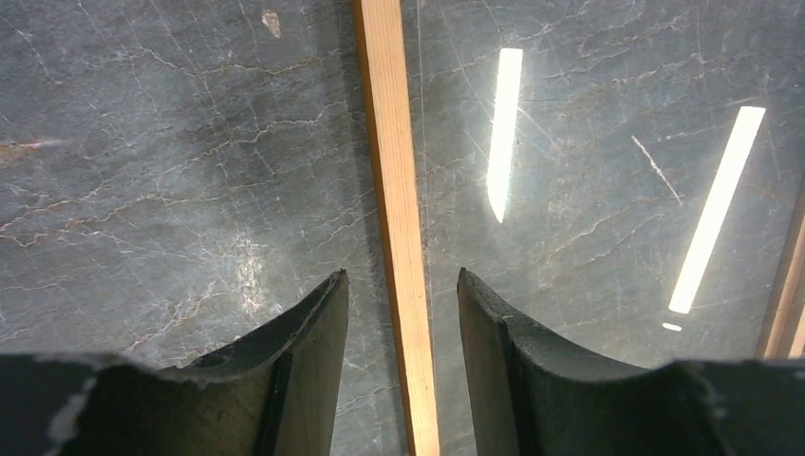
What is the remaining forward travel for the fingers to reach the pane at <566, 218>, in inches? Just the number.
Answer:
3.0
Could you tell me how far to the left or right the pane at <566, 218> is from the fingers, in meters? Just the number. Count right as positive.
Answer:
0.095
